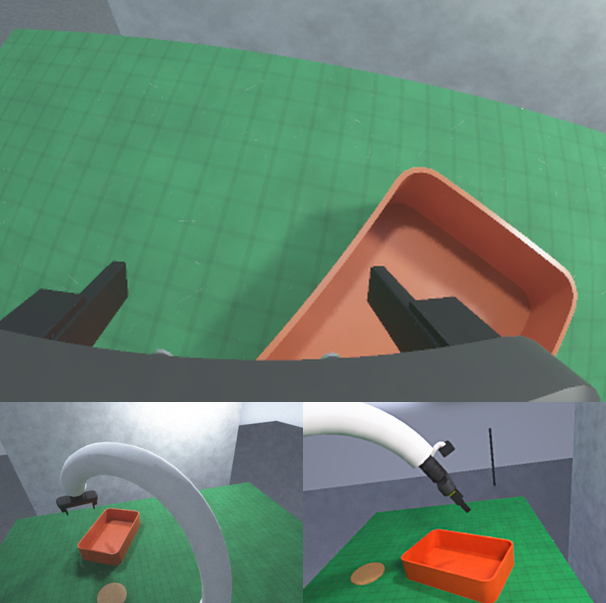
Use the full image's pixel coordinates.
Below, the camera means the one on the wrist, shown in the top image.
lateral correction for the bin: Right 14.9 cm.
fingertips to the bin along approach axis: 13.8 cm.
